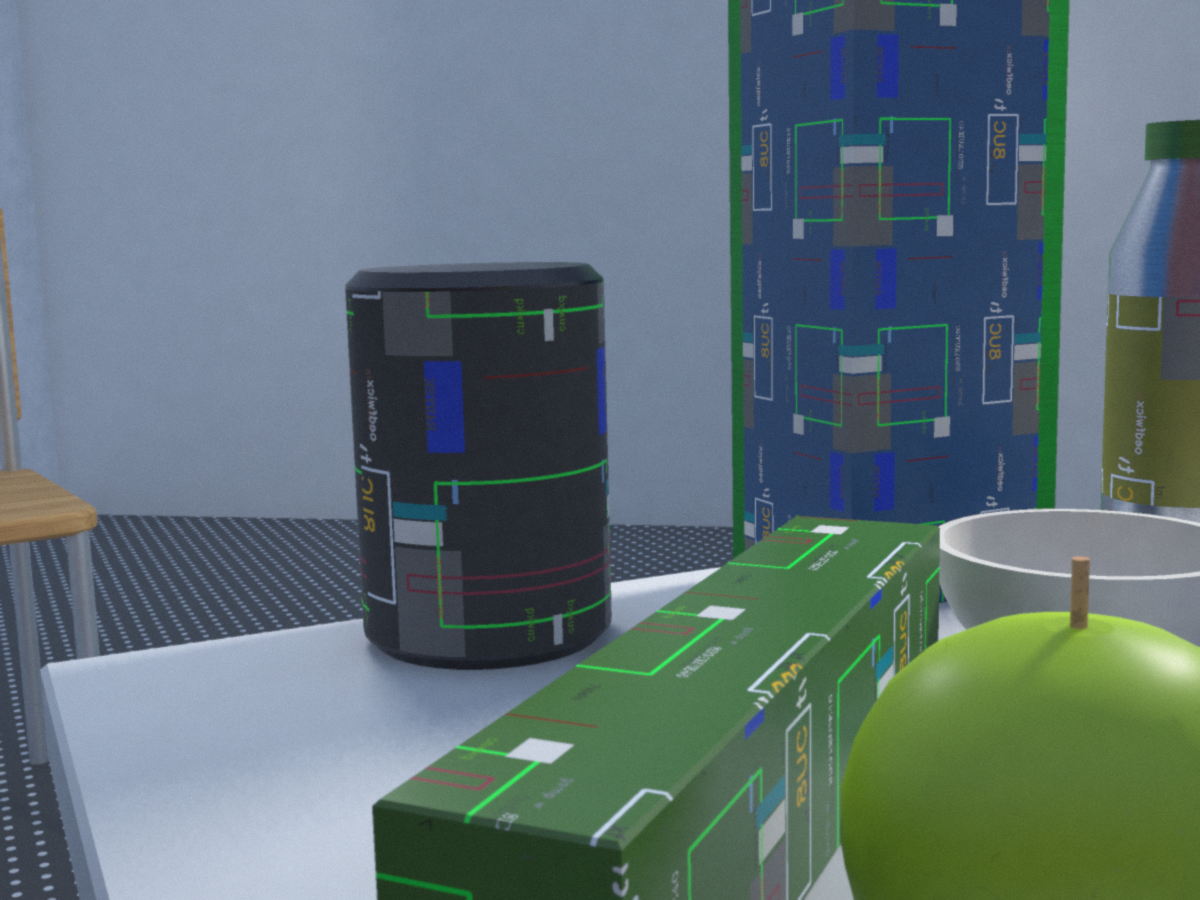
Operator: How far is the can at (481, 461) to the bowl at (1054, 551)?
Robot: Around 170 millimeters.
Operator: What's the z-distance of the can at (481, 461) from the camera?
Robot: Maybe 382 millimeters.
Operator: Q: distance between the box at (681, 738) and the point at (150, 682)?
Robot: That's roughly 224 millimeters.
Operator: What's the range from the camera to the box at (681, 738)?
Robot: I'd estimate 216 millimeters.
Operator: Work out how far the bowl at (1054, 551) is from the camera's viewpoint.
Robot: Around 415 millimeters.
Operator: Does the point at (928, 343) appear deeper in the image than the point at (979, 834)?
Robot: Yes.
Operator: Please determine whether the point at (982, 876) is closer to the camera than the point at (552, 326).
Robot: Yes.
